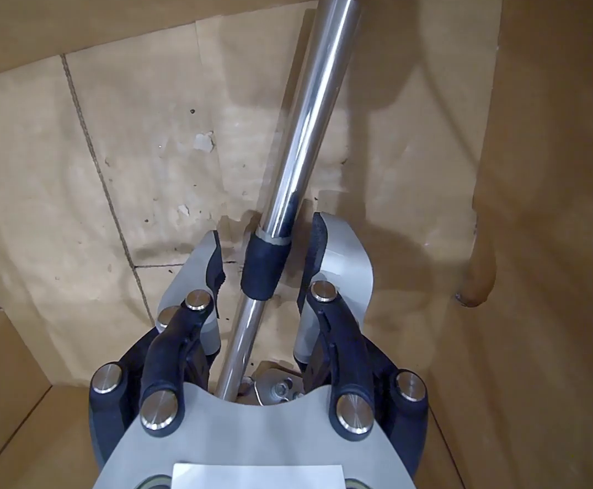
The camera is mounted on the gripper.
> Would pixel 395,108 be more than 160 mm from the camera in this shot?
yep
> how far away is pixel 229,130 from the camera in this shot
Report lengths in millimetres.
312 mm
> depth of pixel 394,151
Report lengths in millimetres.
331 mm
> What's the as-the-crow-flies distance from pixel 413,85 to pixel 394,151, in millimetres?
75 mm
